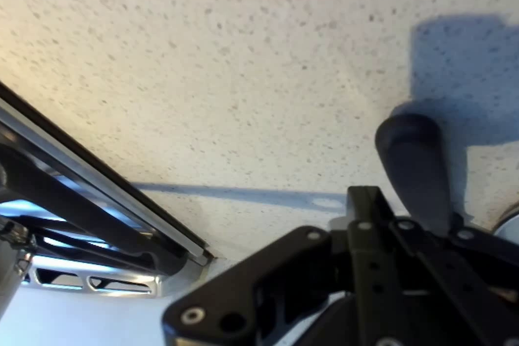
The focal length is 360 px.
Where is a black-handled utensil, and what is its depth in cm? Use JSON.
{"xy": [417, 159], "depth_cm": 16.6}
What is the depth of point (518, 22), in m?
0.117
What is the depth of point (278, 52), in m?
0.147
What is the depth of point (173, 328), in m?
0.080
